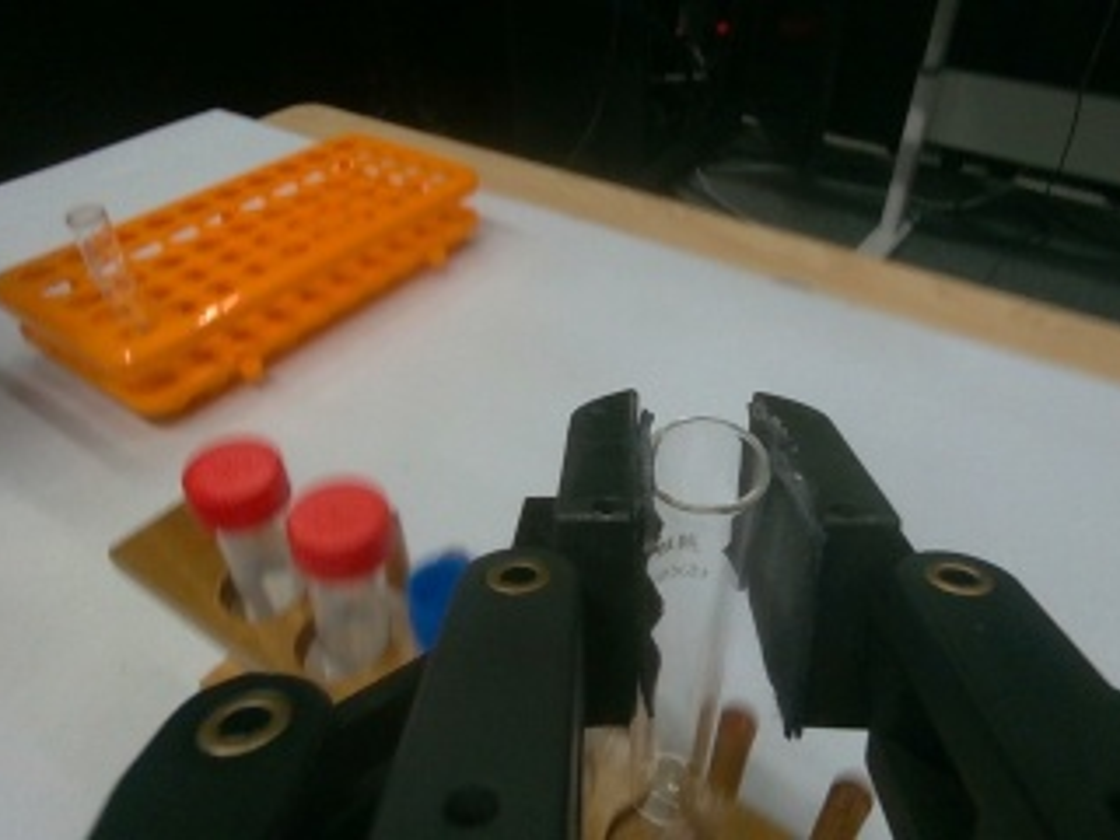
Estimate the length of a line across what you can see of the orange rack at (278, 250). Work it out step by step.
Real span: about 24.3 cm
Edges: (53, 356), (475, 187)
Span in pixels = sqrt((475 - 53)^2 + (356 - 187)^2) = 455 px
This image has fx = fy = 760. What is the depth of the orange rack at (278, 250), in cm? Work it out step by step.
Distance from the camera = focal length * real span / span in pixels = 760 * 24.3 / 455 = 40.6 cm
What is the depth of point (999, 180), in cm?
200.0
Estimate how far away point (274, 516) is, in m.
0.167
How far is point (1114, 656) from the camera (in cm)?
27.8
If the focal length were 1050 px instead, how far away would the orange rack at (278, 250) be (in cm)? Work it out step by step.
Distance from the camera = focal length * real span / span in pixels = 1050 * 24.3 / 455 = 56.1 cm
